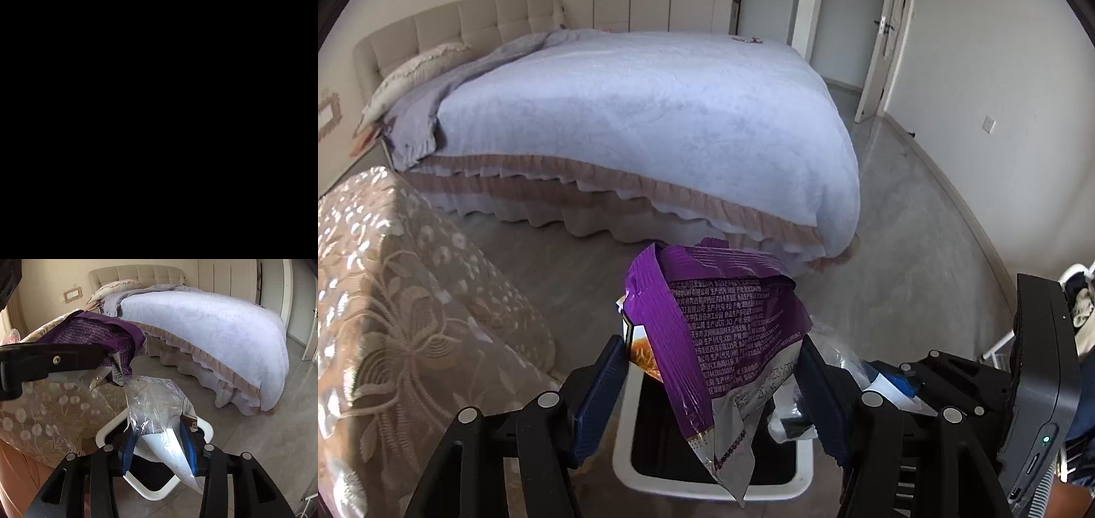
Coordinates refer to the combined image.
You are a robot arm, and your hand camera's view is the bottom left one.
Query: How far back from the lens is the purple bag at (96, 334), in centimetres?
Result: around 8.9 cm
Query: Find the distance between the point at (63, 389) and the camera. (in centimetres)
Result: around 20.3 cm
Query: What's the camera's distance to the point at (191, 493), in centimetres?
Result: around 34.1 cm
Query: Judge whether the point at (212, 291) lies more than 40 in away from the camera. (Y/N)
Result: Y
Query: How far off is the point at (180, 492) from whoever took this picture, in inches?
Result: around 13.7 in
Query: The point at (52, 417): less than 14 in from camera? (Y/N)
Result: Y
